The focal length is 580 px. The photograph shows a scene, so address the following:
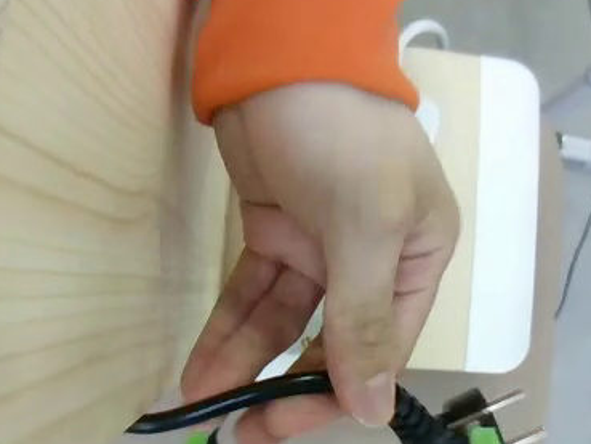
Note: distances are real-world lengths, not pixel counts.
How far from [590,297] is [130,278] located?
137.1cm

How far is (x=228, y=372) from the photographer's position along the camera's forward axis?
19.5 cm

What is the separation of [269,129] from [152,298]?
0.229 ft

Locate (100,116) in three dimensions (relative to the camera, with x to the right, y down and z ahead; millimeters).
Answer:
(-43, -24, 124)

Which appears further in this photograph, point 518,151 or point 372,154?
point 518,151

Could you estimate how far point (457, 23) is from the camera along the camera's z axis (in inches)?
51.67

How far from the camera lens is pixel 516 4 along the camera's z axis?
4.352 ft

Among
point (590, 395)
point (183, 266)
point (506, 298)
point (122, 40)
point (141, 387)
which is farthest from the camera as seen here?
point (590, 395)

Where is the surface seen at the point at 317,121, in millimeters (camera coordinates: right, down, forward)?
(6, -28, 159)

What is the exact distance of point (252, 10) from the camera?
0.546ft

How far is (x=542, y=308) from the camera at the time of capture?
0.387 m

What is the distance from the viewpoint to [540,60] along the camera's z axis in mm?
1313

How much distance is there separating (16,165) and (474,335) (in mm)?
301

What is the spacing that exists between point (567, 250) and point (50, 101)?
1397 mm

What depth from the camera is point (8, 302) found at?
88 mm

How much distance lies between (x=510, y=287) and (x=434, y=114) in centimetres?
11.5

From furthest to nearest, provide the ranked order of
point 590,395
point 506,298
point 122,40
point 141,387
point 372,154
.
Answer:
point 590,395 → point 506,298 → point 141,387 → point 372,154 → point 122,40

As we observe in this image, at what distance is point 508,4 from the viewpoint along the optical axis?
52.18 inches

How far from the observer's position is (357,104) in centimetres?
16.0

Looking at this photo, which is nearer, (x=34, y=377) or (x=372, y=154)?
(x=34, y=377)

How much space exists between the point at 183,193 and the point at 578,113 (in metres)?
1.386

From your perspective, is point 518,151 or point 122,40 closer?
point 122,40

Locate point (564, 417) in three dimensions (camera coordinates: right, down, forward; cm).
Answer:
(65.5, 46.3, 125.2)
